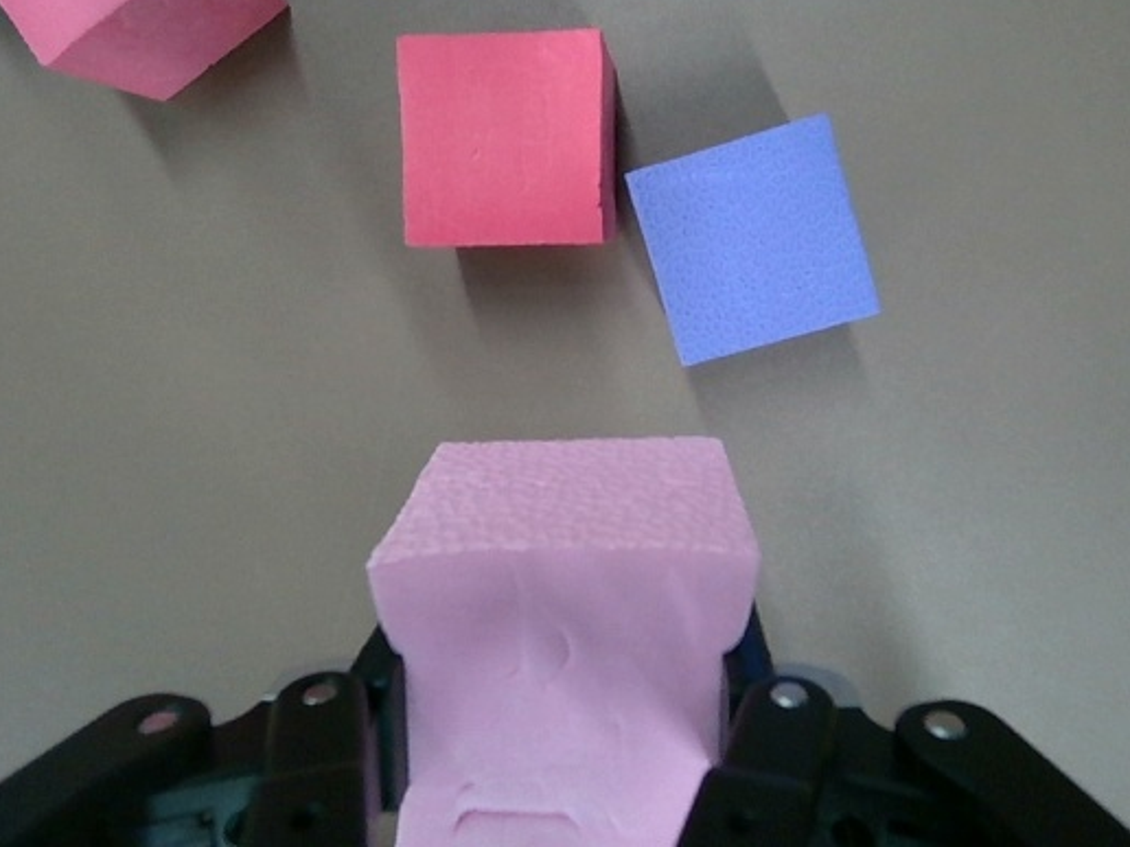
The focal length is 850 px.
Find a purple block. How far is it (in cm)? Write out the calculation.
Pixel: (750, 233)
Endpoints: (656, 271), (853, 212)
Apparent size = sqrt((853 - 656)^2 + (271 - 212)^2) = 206 px
Actual size ≈ 6.0 cm
Distance from the camera = focal length * actual size / apparent size = 850 * 6.0 / 206 = 24.8 cm
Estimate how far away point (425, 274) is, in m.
0.315
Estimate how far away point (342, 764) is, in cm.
9.5
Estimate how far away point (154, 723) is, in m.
0.106
